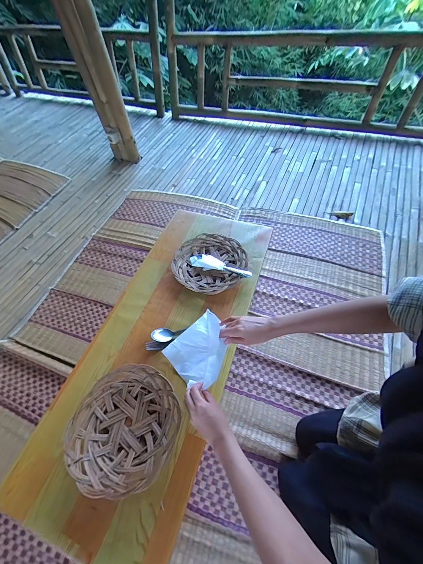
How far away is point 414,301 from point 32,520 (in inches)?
30.28

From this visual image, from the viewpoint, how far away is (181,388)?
56.5 cm

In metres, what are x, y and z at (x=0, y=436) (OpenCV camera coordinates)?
(-0.741, 0.543, 0.809)

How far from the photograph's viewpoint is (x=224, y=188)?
144.5cm

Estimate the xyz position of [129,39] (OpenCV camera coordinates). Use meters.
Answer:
(-0.693, -2.058, 1.956)

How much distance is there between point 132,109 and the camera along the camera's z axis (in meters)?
2.112

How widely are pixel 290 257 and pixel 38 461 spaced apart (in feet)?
3.646

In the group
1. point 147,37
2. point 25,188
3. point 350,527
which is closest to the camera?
point 350,527

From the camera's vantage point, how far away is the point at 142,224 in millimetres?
1336

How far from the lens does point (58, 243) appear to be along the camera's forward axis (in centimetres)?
130.9

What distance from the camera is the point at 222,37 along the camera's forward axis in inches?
60.82

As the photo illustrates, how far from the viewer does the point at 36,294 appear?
44.53 inches

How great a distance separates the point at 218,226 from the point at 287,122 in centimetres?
133.0

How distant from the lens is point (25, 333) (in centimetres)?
100.4

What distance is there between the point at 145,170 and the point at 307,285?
1353 mm

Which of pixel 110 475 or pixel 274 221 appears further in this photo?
pixel 274 221

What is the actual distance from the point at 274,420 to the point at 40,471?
64.7 centimetres

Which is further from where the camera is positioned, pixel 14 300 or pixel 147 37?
pixel 147 37

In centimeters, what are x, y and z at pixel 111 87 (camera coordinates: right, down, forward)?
(-58.6, -114.2, 135.1)

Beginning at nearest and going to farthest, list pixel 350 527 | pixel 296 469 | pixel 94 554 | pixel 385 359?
pixel 350 527, pixel 94 554, pixel 296 469, pixel 385 359

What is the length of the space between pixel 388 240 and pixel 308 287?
1.615 ft

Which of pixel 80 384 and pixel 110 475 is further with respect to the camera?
pixel 80 384

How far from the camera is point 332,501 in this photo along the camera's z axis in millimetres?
377
